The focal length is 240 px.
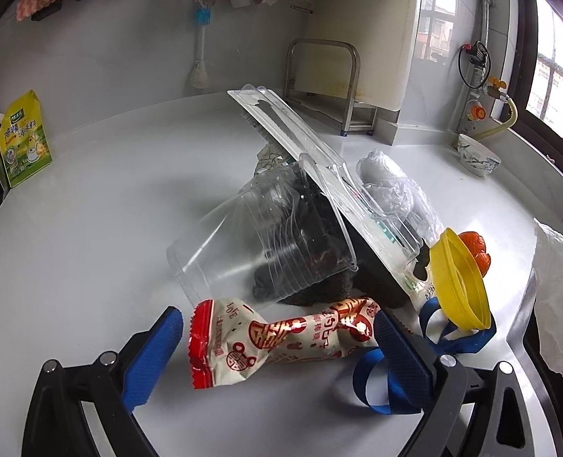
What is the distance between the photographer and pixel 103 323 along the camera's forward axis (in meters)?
0.117

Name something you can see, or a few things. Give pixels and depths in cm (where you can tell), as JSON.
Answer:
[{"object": "white counter", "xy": [103, 215], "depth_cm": 19.3}, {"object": "wrapper", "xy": [278, 337], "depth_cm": 8.3}, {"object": "tipped clear cup", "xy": [239, 250]}]

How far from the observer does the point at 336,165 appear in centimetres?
18.7

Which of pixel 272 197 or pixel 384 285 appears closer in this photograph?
pixel 272 197

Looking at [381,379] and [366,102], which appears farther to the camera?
[366,102]

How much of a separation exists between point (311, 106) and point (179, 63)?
281 mm

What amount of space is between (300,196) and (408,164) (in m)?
0.309

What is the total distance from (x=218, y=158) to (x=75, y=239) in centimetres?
19.2

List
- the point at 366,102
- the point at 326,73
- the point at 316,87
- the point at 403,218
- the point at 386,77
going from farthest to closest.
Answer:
the point at 316,87 → the point at 326,73 → the point at 366,102 → the point at 386,77 → the point at 403,218

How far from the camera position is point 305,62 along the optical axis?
406 millimetres

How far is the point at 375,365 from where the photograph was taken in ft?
0.334

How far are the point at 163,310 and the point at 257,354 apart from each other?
87 millimetres

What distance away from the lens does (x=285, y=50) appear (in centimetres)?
41.9

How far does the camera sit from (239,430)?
8.7 centimetres

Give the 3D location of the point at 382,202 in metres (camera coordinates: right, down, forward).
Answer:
(0.083, -0.022, 0.182)

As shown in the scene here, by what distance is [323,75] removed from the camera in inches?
14.76

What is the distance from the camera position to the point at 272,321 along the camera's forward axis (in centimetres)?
13.7

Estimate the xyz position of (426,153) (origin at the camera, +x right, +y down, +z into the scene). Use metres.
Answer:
(0.289, -0.155, 0.397)
